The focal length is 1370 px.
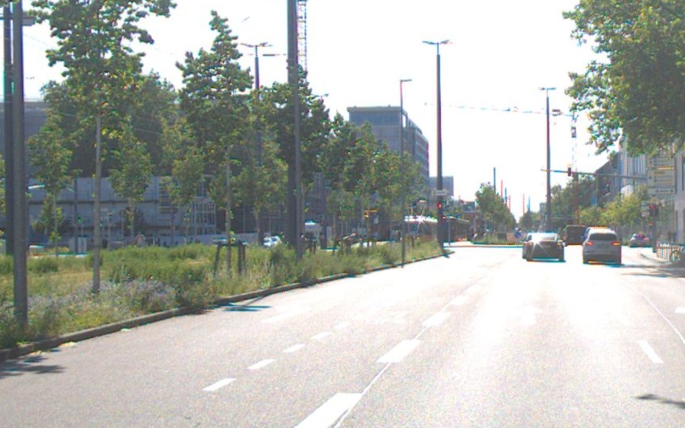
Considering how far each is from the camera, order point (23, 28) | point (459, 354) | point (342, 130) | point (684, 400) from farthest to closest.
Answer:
1. point (342, 130)
2. point (23, 28)
3. point (459, 354)
4. point (684, 400)

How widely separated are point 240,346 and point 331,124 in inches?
1081

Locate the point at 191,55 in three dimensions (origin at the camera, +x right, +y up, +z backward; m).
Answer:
(-3.51, 3.57, -33.27)

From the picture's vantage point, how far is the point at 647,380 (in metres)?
13.5

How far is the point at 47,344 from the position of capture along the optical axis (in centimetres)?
1772

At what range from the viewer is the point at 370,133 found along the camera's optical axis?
209 feet

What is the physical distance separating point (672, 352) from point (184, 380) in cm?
613

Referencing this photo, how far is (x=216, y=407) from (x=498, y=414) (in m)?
2.52

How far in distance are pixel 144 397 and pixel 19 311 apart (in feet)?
21.9

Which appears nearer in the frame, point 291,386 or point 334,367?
point 291,386

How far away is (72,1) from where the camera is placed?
73.3 ft

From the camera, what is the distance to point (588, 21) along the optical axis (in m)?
72.6

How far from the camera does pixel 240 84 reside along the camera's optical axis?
32.3 m

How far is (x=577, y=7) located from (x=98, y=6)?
45413mm

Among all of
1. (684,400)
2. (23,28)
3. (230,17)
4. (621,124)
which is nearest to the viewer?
(684,400)

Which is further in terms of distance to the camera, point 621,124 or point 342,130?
point 621,124

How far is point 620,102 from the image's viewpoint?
238 feet

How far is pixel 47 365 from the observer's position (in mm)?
15830

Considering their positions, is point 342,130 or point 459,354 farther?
point 342,130

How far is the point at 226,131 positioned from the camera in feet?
106

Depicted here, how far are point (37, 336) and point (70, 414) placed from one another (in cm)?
668

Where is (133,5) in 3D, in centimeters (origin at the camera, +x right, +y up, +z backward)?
(-337, 325, -2317)

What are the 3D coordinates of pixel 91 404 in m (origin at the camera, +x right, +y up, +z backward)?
(-2.17, -1.59, -12.42)
